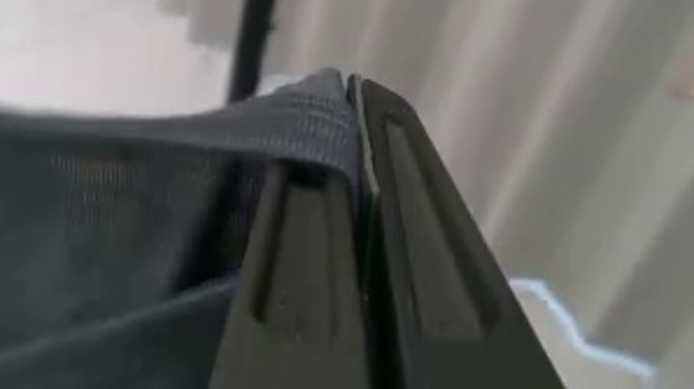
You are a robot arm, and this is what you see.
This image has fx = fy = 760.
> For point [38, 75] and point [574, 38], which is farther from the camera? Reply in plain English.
Point [38, 75] is further.
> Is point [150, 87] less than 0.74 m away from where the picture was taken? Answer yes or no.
No
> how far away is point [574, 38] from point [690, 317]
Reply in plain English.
Straight line: 0.52 m.
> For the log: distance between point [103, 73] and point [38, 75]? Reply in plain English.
Somewhere around 0.15 m.
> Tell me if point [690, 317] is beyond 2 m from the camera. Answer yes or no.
No
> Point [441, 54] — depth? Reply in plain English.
The depth is 1.52 m.
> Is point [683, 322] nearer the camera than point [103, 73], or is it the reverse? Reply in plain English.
Looks like point [683, 322].
